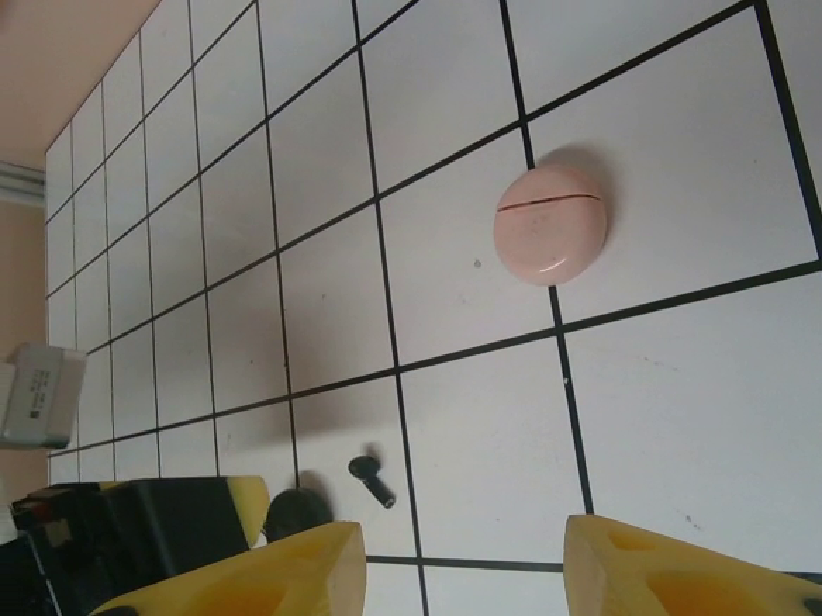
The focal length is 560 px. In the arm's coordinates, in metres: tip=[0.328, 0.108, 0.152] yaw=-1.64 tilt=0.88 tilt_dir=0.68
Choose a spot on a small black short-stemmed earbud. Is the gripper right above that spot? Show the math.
Small black short-stemmed earbud: pixel (363, 467)
Spot straight below the gripper: (706, 474)
Error right in the image ≈ -0.174 m
Error up in the image ≈ -0.004 m
Image right, in the arm's axes = (cos(yaw), sin(yaw)) = (cos(-1.64), sin(-1.64)) = (-0.069, -0.998)
Image up, in the arm's axes = (-sin(yaw), cos(yaw)) = (0.998, -0.069)
Move = error right × image right + error up × image up = -0.174 × (-0.069, -0.998) + (-0.004) × (0.998, -0.069) = (0.008, 0.174) m
Target = tip + move = (0.328, 0.108) + (0.008, 0.174) = (0.336, 0.282) m
Distance to move = √(0.008² + 0.174²) = 0.174 m
Lined up (within 0.02 m)? 0.174 ≥ 0.02, so no
